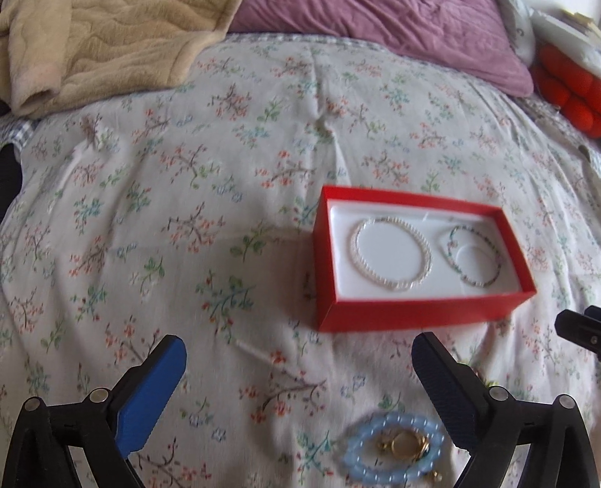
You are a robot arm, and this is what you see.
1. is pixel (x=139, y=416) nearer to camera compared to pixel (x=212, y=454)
yep
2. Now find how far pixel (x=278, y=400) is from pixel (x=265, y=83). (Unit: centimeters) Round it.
36
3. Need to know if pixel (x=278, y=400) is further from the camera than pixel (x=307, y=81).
nope
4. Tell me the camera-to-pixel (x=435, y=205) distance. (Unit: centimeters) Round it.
21
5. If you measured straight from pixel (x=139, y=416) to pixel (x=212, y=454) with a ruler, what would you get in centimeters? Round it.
11
